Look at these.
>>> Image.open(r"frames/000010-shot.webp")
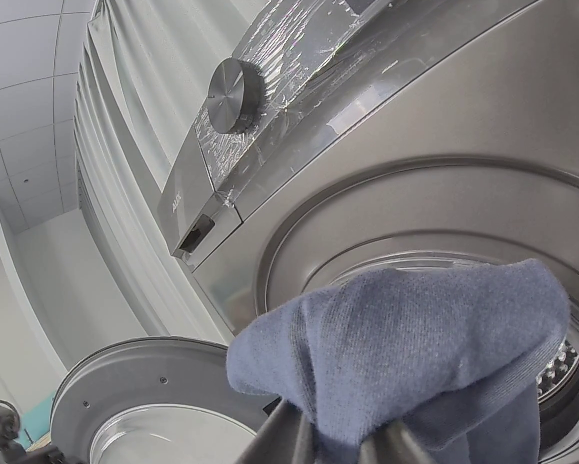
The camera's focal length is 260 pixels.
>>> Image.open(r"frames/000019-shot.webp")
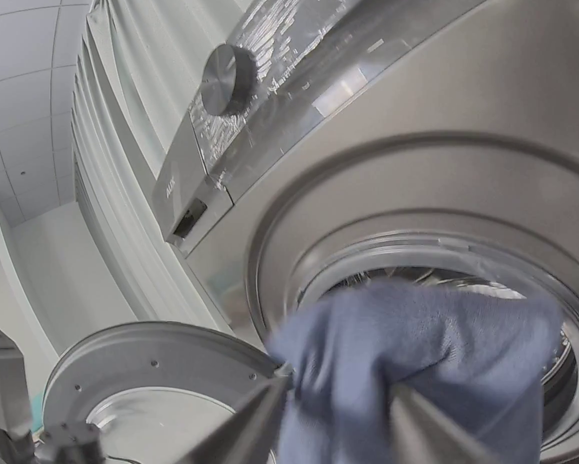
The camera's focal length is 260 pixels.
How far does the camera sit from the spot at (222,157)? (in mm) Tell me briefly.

It's about 233 mm away.

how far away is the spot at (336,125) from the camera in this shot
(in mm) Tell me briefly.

Its depth is about 161 mm.

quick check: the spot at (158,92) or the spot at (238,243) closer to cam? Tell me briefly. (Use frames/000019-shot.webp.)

The spot at (238,243), it seems.

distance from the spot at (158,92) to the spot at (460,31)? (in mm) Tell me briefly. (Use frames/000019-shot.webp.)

That's roughly 1348 mm.

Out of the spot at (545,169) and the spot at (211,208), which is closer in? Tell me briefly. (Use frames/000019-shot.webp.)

The spot at (545,169) is nearer the lens.

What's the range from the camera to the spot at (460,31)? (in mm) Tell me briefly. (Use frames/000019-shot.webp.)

94 mm from the camera.

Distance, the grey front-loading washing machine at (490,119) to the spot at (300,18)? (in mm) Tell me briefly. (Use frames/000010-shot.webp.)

I'd say 132 mm.

